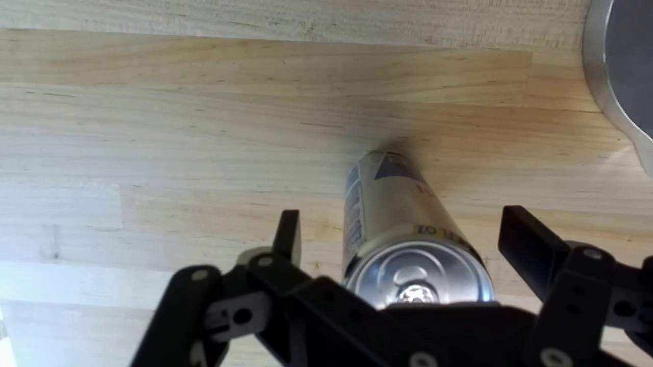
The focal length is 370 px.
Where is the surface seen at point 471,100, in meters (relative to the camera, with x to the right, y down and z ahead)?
(0.091, -0.054, 0.241)

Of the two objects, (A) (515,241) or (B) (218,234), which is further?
(B) (218,234)

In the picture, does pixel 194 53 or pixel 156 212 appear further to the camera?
pixel 156 212

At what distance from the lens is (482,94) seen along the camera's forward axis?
239 millimetres

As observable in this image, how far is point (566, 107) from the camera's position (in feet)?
0.78

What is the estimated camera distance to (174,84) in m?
0.25

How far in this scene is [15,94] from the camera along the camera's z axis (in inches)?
10.06

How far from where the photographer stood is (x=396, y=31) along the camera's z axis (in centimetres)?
23.2

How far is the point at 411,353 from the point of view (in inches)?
2.83

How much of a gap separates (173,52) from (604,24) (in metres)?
0.26

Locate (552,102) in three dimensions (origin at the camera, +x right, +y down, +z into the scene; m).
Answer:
(0.142, -0.052, 0.238)

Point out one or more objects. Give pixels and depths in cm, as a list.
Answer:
- can [395,204]: 16.0 cm

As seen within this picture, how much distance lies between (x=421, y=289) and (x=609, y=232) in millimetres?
207

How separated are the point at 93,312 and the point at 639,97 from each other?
0.41m

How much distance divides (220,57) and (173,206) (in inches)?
4.40

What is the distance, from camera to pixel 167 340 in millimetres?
85

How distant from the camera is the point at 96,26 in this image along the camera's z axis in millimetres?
241

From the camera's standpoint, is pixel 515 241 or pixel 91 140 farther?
pixel 91 140
